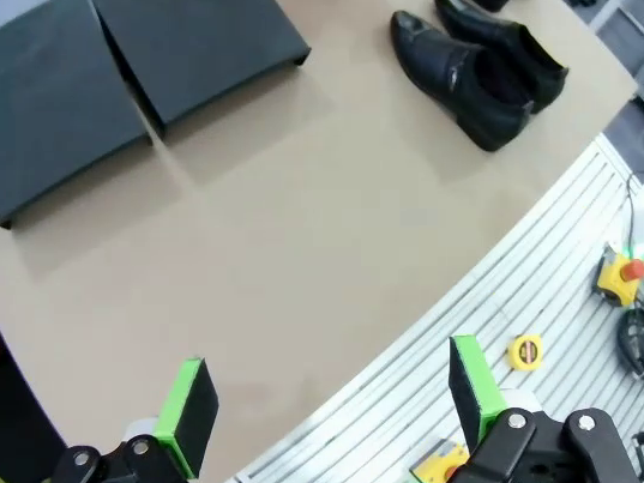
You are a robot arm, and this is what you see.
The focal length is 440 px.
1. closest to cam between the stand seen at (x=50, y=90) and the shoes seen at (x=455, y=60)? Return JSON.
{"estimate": "stand"}
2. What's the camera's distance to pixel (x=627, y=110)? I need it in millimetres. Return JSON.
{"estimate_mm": 1994}
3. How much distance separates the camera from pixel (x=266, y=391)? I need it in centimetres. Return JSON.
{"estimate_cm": 46.1}
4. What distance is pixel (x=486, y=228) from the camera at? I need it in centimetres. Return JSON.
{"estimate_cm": 56.7}
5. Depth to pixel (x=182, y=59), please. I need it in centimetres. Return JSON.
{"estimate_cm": 48.1}
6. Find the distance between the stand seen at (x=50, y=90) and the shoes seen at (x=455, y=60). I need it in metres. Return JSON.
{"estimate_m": 0.521}
